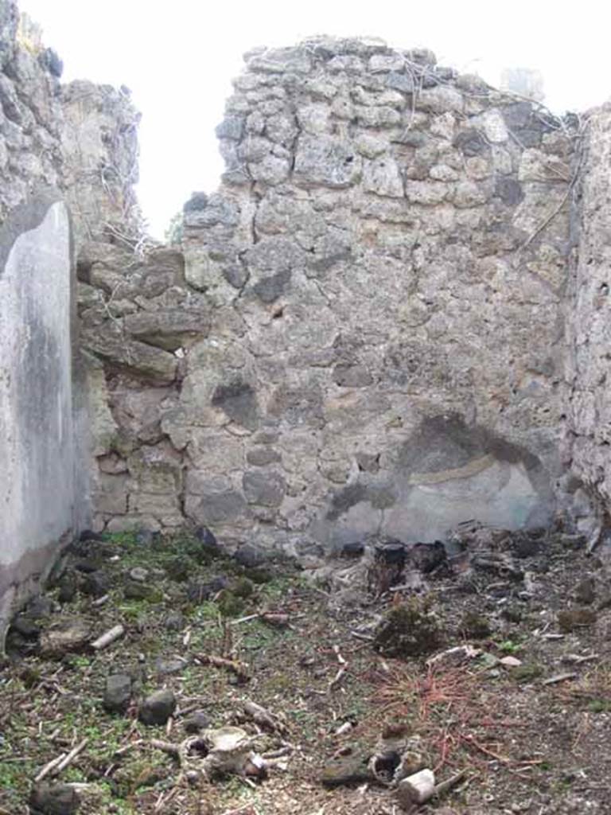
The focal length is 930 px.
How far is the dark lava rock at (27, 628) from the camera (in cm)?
350.8
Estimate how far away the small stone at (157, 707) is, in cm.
296.9
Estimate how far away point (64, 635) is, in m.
3.457
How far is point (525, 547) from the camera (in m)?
4.496
